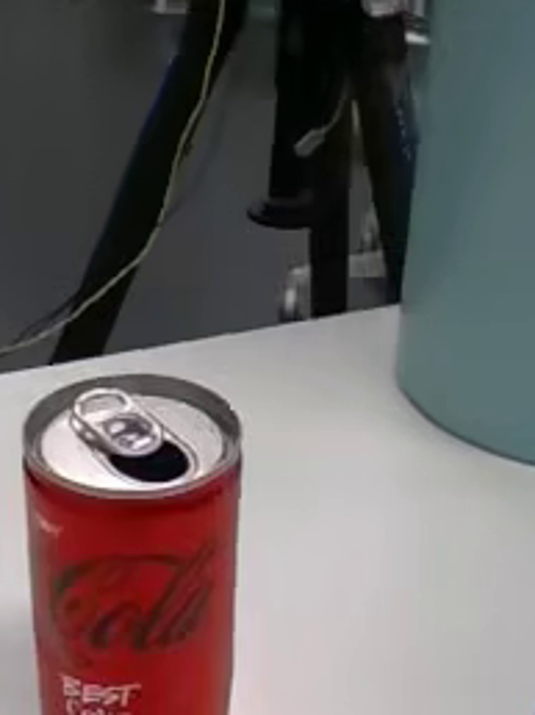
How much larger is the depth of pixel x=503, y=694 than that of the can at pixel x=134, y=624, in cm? 7.1 cm.
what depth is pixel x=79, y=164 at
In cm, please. 318.0 cm.
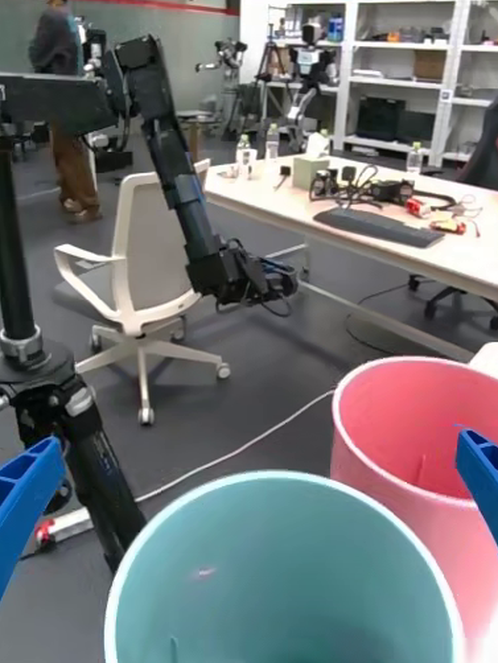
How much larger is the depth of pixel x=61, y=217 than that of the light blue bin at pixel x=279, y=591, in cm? 378.0 cm.
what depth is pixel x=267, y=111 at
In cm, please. 703.8 cm.
